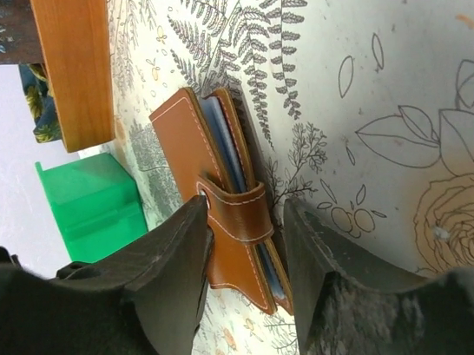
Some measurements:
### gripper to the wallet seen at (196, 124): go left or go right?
Left.

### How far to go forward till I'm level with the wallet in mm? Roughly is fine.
About 30 mm.

